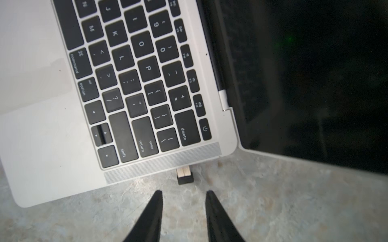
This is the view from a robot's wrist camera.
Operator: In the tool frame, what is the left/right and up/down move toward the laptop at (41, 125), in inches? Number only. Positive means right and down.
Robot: [-5.1, -1.2]
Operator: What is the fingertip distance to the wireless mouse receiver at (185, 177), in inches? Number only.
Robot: 1.1
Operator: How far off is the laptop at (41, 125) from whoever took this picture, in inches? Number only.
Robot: 4.8
